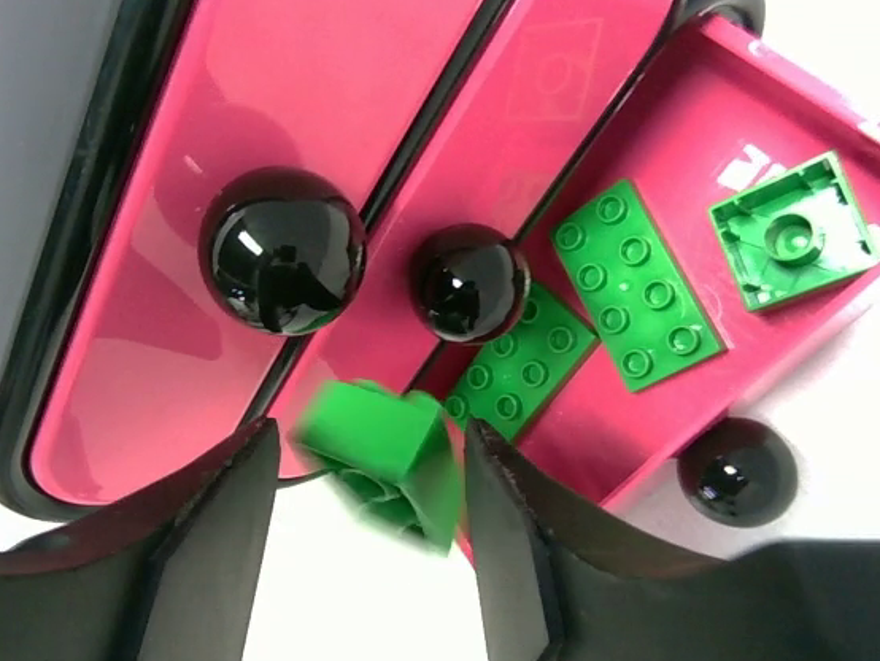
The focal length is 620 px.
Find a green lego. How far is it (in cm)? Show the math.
Location: (656, 331)
Edges: (584, 206), (678, 370)
Span in pixels = √((678 - 584)² + (370 - 206)²) = 189 px
Actual span ≈ 6.2 cm
Distance = focal length × actual span / span in pixels = 620 × 6.2 / 189 = 20.3 cm
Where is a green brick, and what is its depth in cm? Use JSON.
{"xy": [515, 374], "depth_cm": 22.7}
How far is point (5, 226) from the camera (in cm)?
12.0
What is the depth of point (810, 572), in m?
0.03
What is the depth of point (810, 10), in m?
0.19
